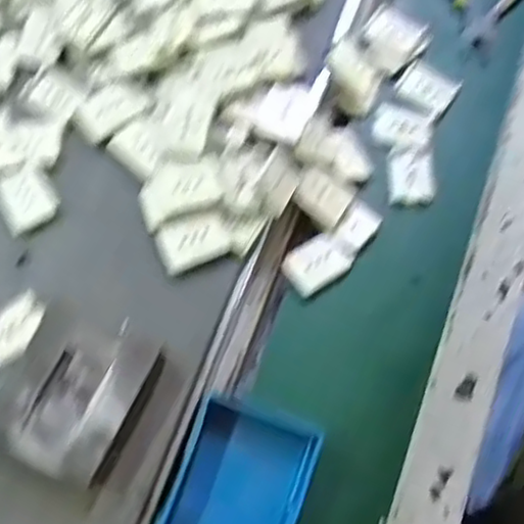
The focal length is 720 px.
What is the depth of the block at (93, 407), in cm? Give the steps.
Edge pixels: (130, 336), (58, 480)
Real size ≈ 8.7 cm
Apparent size = √((130 - 58)² + (480 - 336)²) = 161 px
Distance = focal length × real size / apparent size = 720 × 8.7 / 161 = 38.9 cm
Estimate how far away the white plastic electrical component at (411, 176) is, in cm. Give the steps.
Edge pixels: (411, 146), (411, 206)
Real size ≈ 4.0 cm
Apparent size = 206 - 146 = 60 px
Distance = focal length × real size / apparent size = 720 × 4.0 / 60 = 48.0 cm
